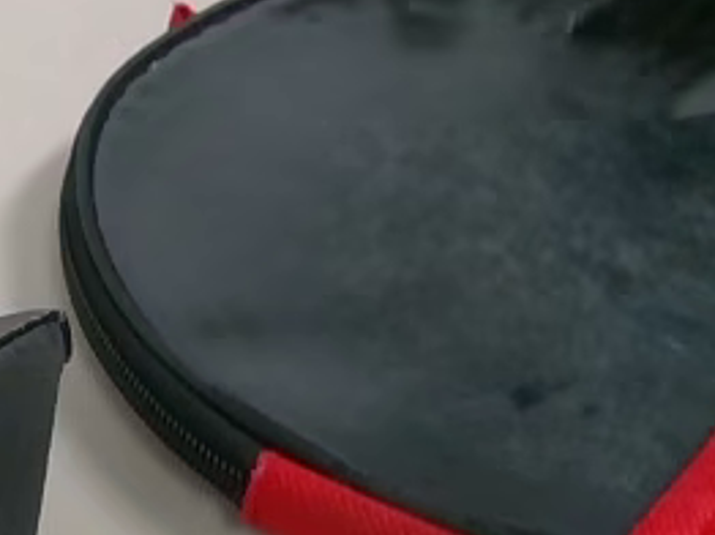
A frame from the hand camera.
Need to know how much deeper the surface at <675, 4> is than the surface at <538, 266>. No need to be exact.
5 cm
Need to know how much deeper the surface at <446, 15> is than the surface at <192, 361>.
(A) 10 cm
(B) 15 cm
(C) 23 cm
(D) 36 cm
A
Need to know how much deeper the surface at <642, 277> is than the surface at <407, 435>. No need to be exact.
3 cm
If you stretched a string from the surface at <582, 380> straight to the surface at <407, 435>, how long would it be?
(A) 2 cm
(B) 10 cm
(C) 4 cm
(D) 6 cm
C
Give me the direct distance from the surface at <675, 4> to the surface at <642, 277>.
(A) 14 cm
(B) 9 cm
B
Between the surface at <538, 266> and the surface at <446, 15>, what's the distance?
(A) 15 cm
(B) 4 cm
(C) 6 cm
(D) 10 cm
D
